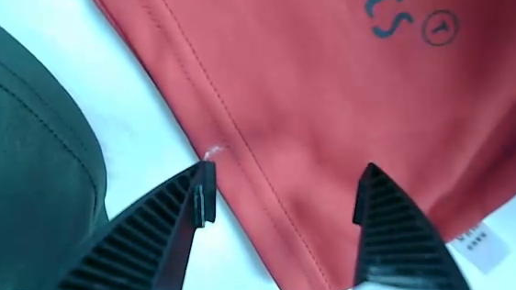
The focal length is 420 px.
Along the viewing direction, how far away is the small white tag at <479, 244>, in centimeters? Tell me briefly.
The z-distance from the camera to the small white tag at <479, 244> is 16.2 cm.
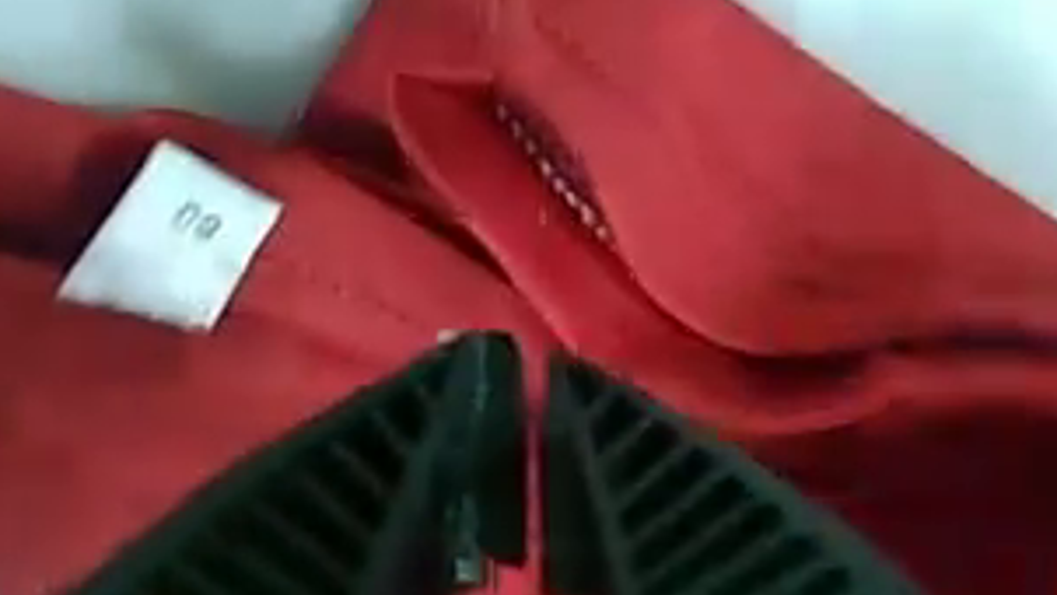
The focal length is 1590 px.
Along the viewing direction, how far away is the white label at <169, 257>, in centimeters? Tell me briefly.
The z-distance from the camera to the white label at <169, 257> is 16.3 cm.
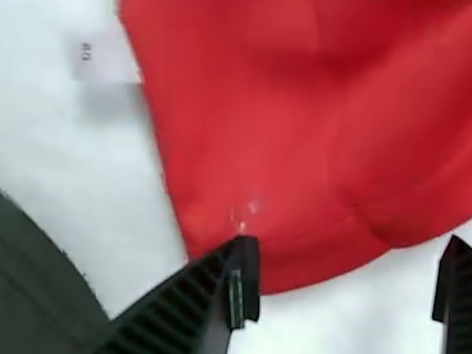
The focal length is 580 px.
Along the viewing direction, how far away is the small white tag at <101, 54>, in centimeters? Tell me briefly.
The z-distance from the camera to the small white tag at <101, 54> is 14.9 cm.
